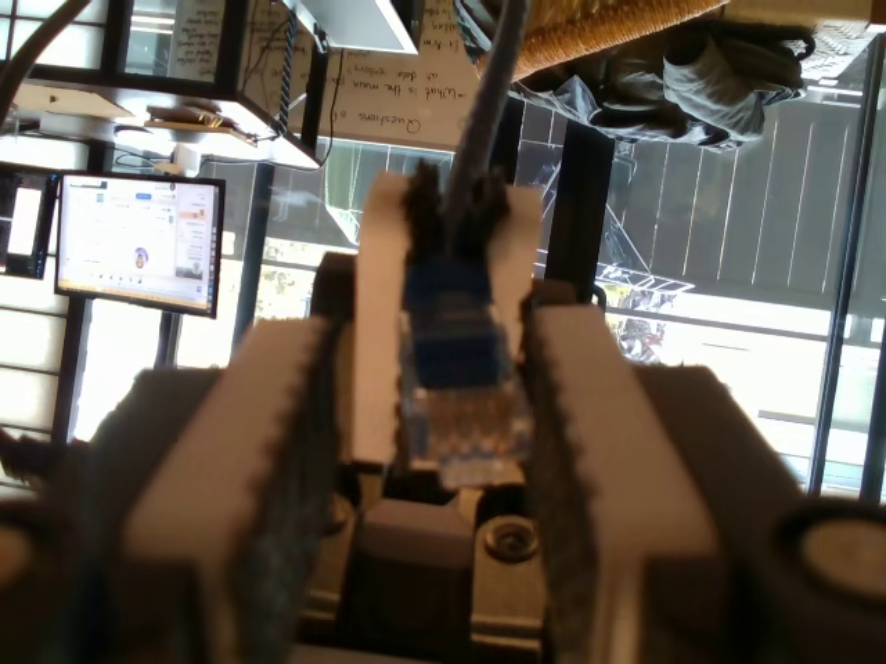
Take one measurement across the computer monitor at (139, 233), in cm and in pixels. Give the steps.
Physical size ~ 32.5 cm
Endpoints: (135, 302), (143, 178)
Size in the image = sqrt((143 - 135)**2 + (302 - 178)**2) = 124 px
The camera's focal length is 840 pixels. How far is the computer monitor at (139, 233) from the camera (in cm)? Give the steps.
Depth = focal length * physical size / size in the image = 840 * 32.5 / 124 = 220.2 cm
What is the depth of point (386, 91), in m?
2.55
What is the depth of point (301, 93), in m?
2.28
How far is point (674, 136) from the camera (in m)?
2.18
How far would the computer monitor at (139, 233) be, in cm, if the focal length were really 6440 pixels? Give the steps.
Depth = focal length * physical size / size in the image = 6440 * 32.5 / 124 = 1687.9 cm
